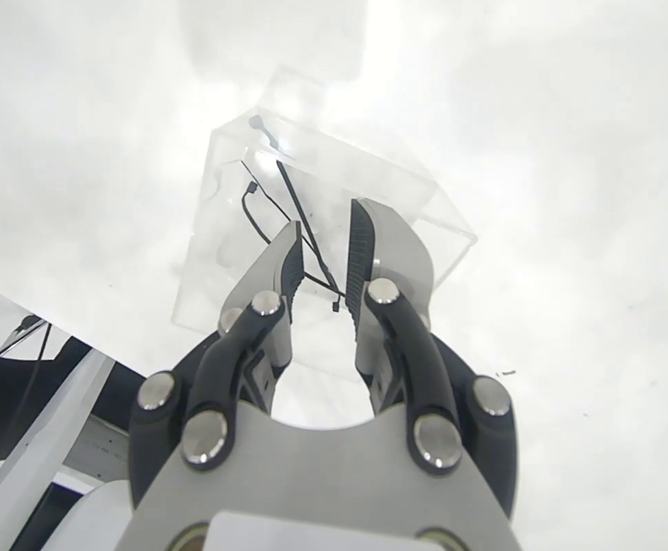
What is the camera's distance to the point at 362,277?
0.10 metres

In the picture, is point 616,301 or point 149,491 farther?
point 616,301

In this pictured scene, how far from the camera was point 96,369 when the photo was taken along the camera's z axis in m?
0.45

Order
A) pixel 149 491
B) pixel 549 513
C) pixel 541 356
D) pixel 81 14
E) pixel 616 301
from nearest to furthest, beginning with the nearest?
pixel 149 491 → pixel 81 14 → pixel 616 301 → pixel 541 356 → pixel 549 513

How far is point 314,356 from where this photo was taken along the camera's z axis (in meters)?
0.21

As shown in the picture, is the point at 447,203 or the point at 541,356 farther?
the point at 541,356

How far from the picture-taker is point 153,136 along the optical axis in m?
0.12

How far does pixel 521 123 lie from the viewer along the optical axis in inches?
4.52

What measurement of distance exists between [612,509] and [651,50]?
1.280 feet

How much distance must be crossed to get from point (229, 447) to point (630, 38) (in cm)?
17.0

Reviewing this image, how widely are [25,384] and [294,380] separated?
2.257ft

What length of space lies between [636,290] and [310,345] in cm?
17.9

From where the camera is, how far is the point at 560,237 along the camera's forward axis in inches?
5.82

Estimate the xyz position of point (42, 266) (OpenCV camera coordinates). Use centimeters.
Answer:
(-16.9, -0.7, 17.2)

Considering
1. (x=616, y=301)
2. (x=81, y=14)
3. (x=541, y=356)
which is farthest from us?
(x=541, y=356)

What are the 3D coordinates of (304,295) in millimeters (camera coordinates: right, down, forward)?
(-17, 9, 177)

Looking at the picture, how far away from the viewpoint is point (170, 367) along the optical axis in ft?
0.75

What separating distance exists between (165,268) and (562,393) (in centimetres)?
26.3

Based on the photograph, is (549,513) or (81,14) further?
(549,513)

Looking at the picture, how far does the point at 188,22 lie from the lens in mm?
95

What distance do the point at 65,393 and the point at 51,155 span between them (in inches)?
15.49

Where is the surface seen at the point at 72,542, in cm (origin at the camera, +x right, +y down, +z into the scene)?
(-19.0, 18.8, 25.2)

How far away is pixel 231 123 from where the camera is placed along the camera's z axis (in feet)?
0.39
